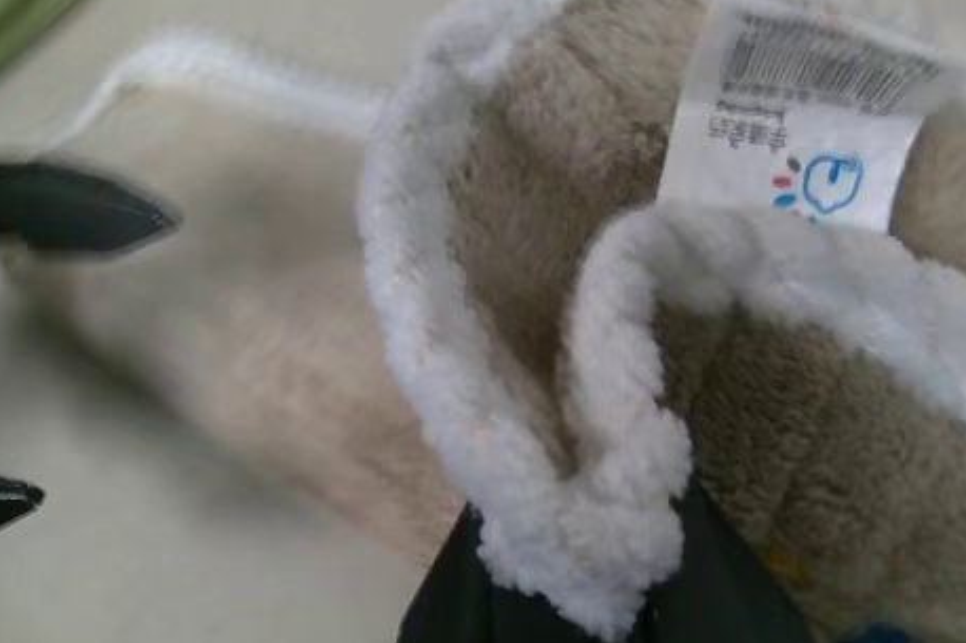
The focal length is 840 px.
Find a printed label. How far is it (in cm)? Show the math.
Pixel: (804, 112)
Edge pixels: (681, 88), (907, 156)
Span in the image = sqrt((907 - 681)^2 + (156 - 88)^2) = 236 px
Real span ≈ 2.8 cm
Distance = focal length * real span / span in the image = 840 * 2.8 / 236 = 10.0 cm
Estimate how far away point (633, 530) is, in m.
0.063
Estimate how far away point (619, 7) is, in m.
0.096
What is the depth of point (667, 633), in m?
0.060
